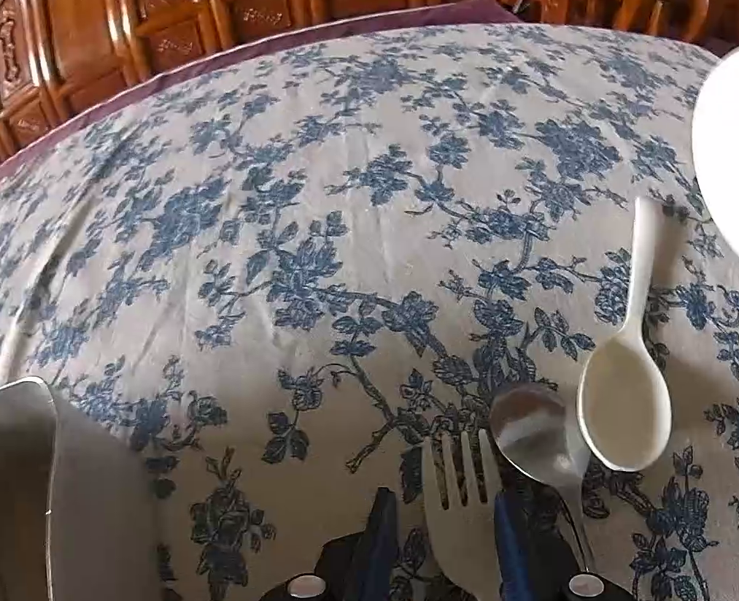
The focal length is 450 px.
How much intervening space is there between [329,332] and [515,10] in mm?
959

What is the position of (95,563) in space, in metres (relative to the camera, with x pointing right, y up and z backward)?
(-0.078, -0.063, -0.089)

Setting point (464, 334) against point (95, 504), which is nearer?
point (95, 504)

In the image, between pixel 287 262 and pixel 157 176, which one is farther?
pixel 157 176

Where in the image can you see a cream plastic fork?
[459,514]

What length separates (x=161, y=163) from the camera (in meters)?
0.296

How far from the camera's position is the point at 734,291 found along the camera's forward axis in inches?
6.10

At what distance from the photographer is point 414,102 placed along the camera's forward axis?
0.289 m

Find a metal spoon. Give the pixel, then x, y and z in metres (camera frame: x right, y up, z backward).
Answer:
(529, 430), at (0.049, -0.040, -0.129)

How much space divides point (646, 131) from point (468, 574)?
288mm

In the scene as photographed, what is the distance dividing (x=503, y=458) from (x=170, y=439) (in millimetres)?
119

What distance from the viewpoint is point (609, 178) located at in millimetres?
213

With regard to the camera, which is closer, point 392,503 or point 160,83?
point 392,503

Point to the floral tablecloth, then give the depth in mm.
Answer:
(303, 244), 205 mm

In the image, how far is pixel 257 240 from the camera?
213 mm

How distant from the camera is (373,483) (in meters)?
0.129

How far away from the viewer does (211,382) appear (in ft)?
0.538

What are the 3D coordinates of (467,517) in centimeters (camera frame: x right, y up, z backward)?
(2.7, -6.1, -11.4)

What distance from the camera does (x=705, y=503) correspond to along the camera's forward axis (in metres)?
0.103

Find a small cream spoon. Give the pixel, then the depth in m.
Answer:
[627, 397], 0.120 m

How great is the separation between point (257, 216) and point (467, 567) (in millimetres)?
188
